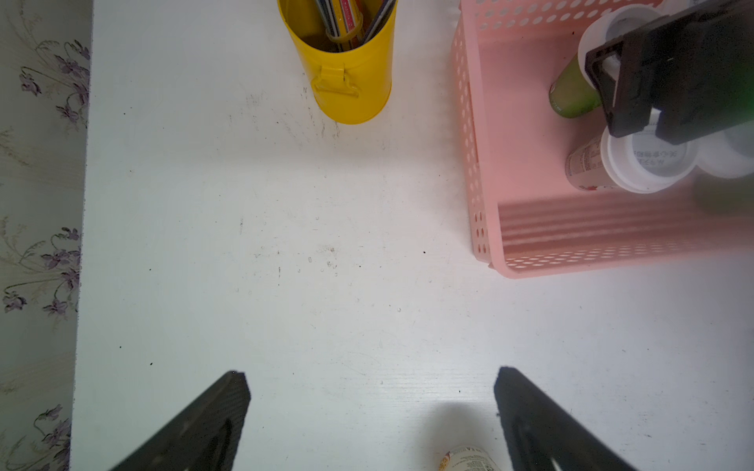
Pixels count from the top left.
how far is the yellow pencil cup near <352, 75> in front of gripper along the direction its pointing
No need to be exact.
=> 18cm
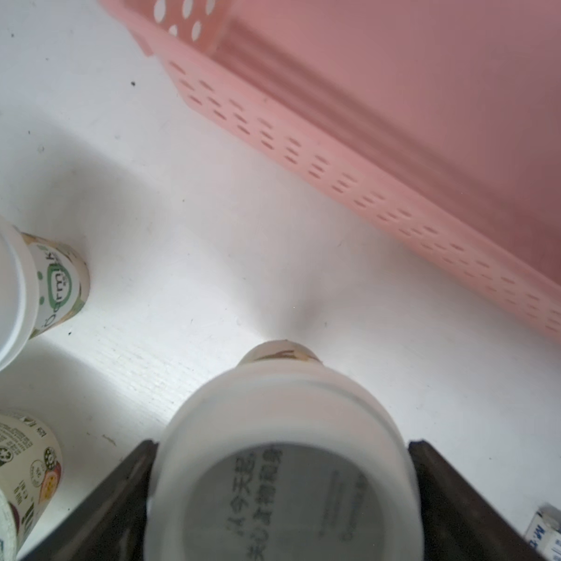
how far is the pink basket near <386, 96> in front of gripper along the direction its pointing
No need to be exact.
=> 16cm
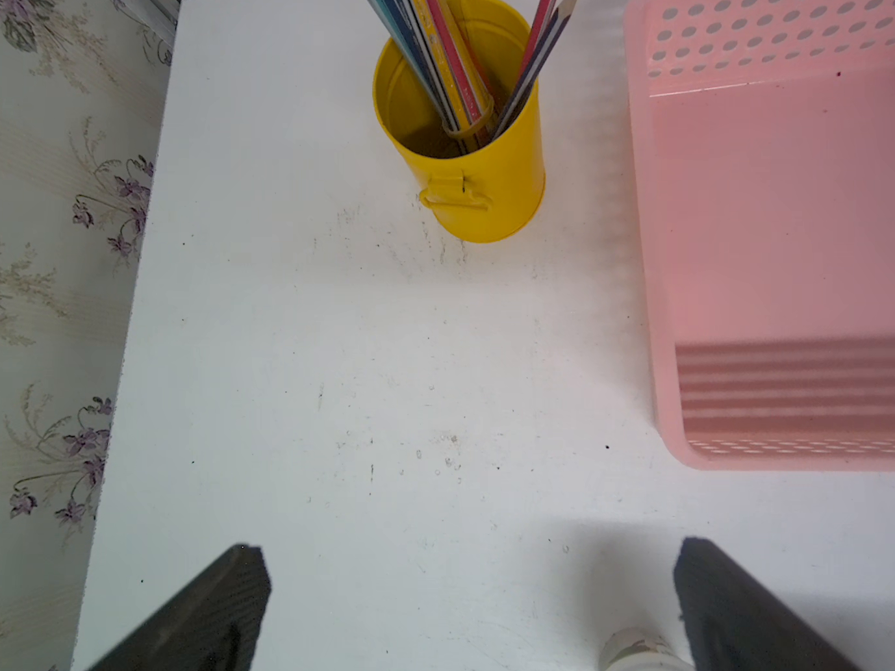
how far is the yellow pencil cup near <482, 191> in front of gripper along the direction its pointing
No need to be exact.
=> 19cm
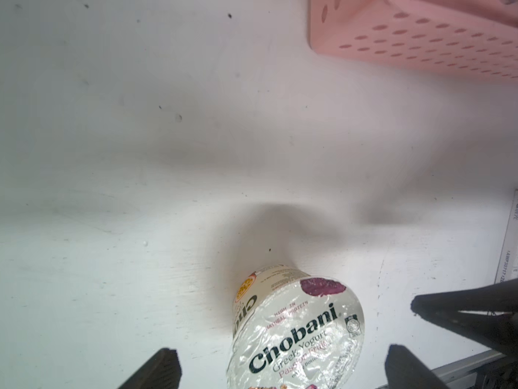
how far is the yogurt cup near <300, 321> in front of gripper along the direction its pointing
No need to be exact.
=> 4cm
